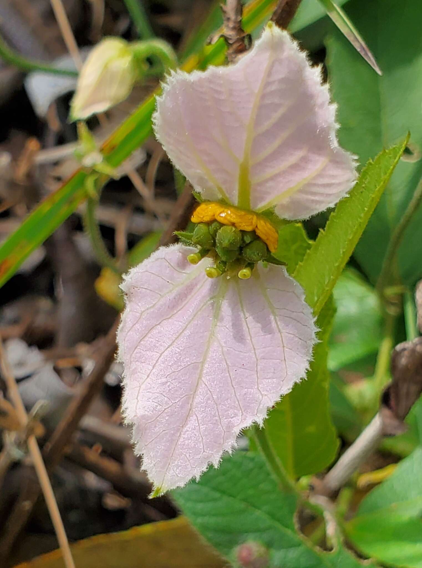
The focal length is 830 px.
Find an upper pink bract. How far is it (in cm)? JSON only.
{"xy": [258, 130], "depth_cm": 11.8}
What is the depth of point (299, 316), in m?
0.126
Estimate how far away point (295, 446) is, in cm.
17.5
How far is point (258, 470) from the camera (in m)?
0.162
